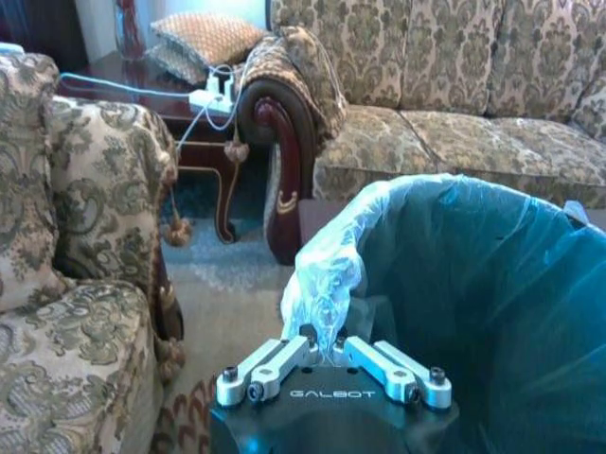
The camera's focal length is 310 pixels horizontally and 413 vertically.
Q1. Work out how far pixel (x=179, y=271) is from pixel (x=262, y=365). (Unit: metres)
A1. 1.40 metres

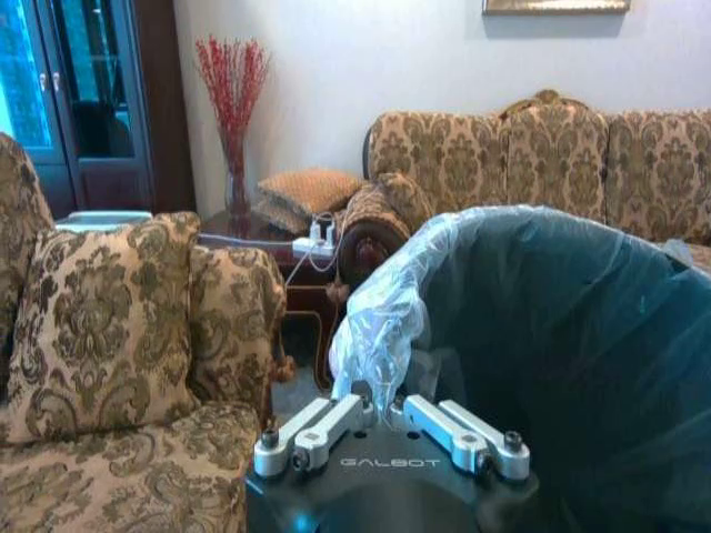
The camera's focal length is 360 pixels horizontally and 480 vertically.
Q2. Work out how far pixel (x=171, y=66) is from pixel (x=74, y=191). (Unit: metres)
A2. 0.75 metres

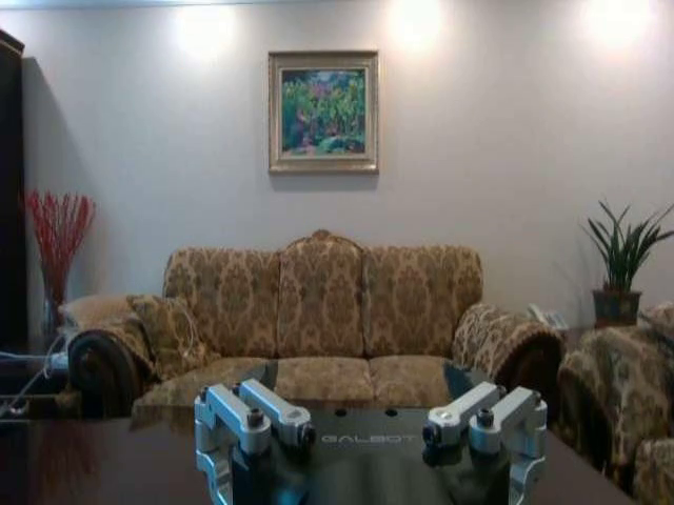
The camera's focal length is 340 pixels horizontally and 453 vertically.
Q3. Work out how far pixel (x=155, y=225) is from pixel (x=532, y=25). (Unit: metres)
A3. 2.97 metres

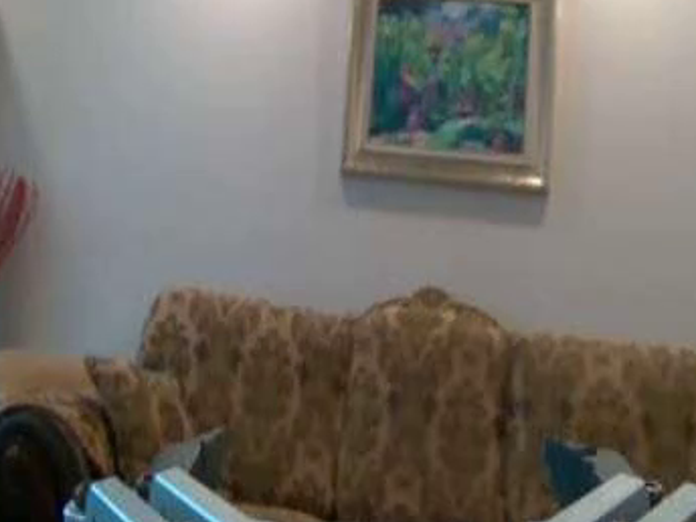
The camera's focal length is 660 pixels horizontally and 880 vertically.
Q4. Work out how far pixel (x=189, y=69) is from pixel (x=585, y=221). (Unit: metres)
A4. 1.66 metres

